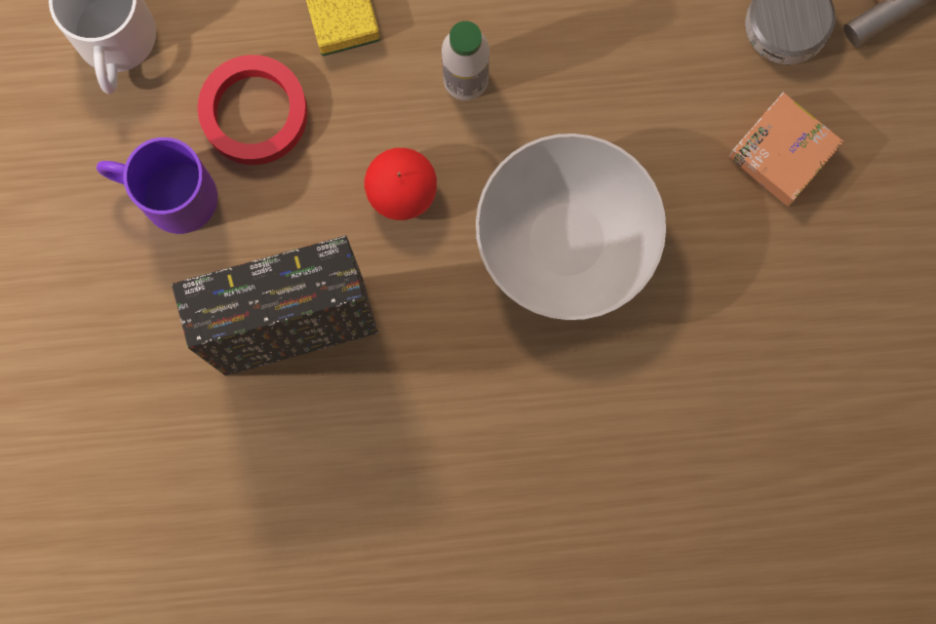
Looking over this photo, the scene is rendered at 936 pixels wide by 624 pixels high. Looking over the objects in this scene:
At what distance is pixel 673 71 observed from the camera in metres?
1.583

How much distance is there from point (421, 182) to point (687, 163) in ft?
0.895

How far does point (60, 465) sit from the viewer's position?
4.995 ft

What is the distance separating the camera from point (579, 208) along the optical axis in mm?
1557

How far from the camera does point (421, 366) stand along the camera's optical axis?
153.7 cm

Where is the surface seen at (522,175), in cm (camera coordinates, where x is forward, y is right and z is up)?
(153.4, 5.3, 13.3)

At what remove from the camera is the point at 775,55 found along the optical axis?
1.560m

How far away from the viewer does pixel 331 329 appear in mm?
1439

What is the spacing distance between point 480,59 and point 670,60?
0.219 meters

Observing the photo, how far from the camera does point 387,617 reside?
1499 mm

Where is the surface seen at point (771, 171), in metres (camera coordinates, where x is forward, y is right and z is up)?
(1.536, 0.297, 0.138)

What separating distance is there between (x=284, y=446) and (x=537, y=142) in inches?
15.05

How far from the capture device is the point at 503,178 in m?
1.517

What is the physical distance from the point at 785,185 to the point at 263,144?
0.514m
